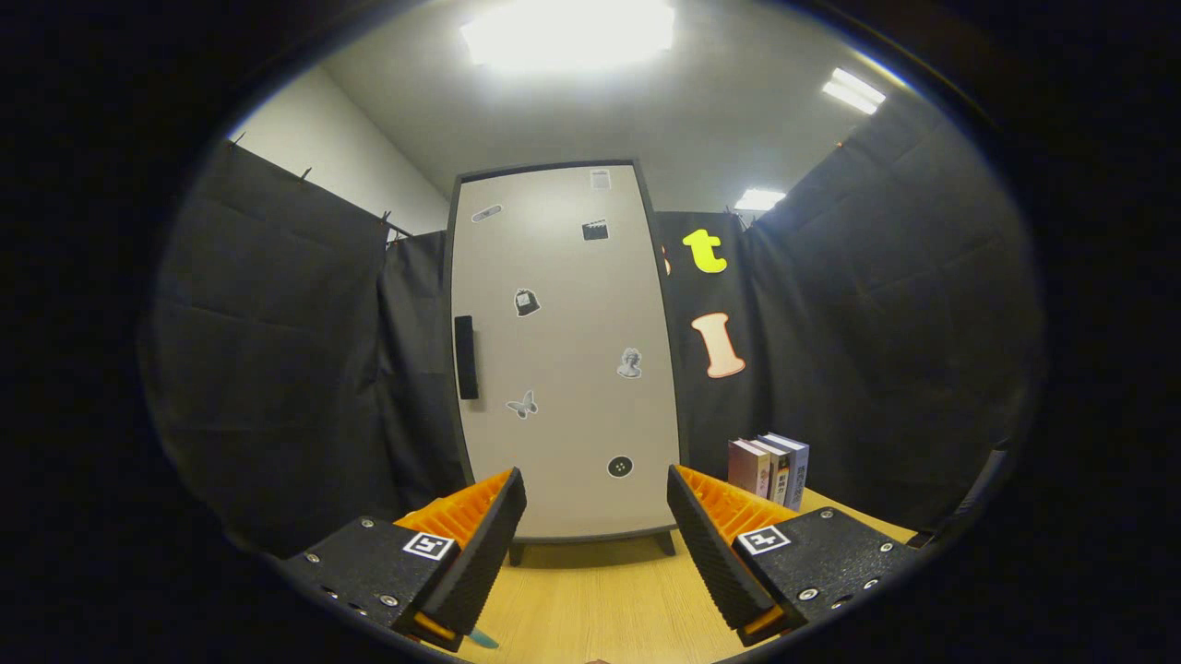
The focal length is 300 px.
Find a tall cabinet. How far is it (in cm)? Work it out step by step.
Location: (562, 349)
Edge pixels: (452, 364), (668, 342)
Apparent size = sqrt((668 - 452)^2 + (364 - 342)^2) = 217 px
Real size: about 32.4 cm
Depth = focal length * real size / apparent size = 300 * 32.4 / 217 = 44.8 cm
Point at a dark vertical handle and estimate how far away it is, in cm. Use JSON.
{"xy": [466, 356], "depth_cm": 41.6}
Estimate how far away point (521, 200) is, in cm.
45.7
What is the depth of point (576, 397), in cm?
42.6
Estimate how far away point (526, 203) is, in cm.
45.7
